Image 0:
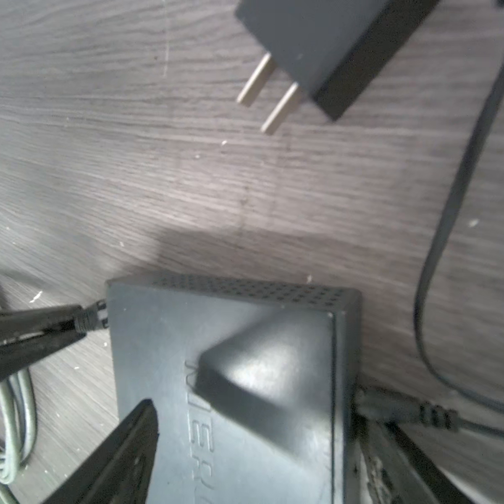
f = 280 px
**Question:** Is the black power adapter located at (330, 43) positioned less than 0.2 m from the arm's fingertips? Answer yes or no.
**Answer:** yes

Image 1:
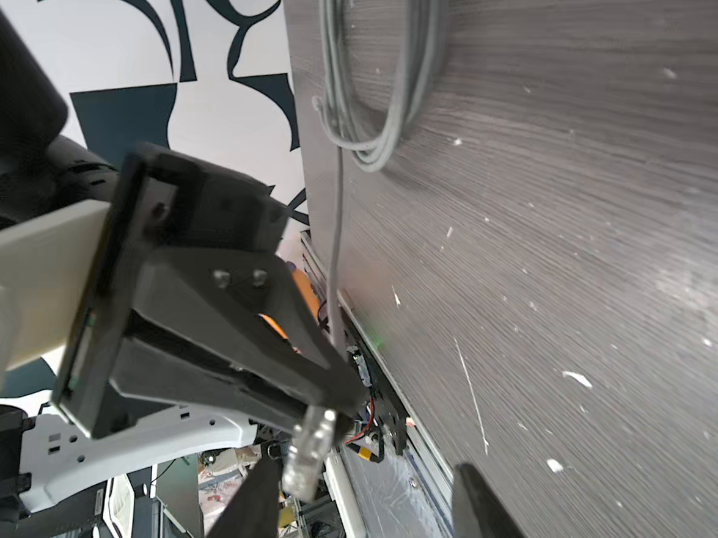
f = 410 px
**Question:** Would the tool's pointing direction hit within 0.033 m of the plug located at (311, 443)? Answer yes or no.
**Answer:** yes

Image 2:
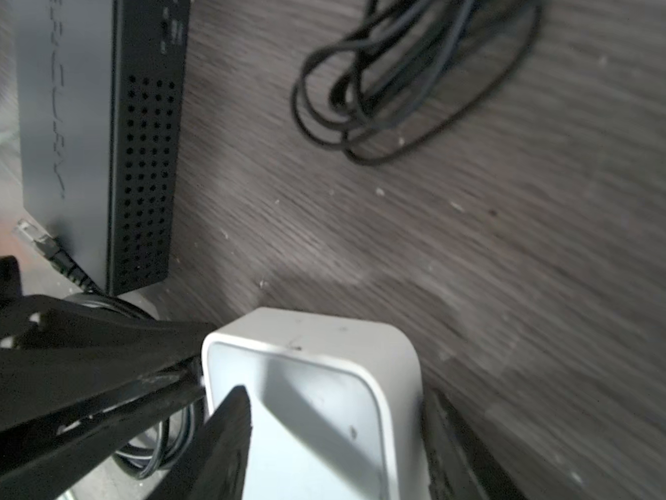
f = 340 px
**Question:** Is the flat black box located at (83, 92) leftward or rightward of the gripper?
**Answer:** left

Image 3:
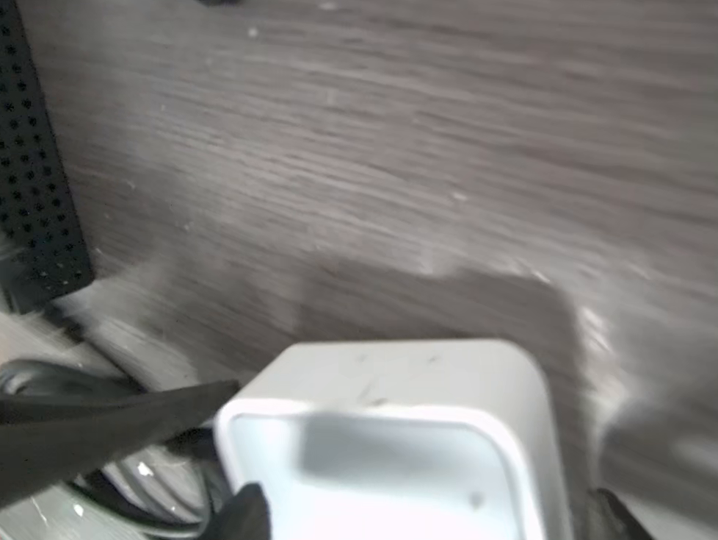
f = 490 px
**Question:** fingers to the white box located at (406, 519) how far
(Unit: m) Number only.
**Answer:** 0.004

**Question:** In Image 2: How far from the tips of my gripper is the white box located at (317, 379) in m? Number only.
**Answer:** 0.013

